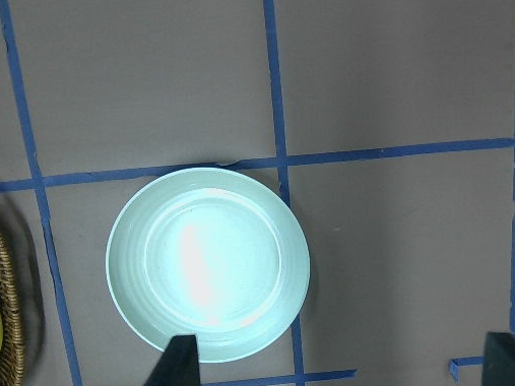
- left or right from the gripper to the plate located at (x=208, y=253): Left.
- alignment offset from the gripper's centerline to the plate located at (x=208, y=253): Left 11.7 centimeters, down 5.1 centimeters.
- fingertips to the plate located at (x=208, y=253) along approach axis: 31.7 centimeters.
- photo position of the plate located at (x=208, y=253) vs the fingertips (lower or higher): Higher.
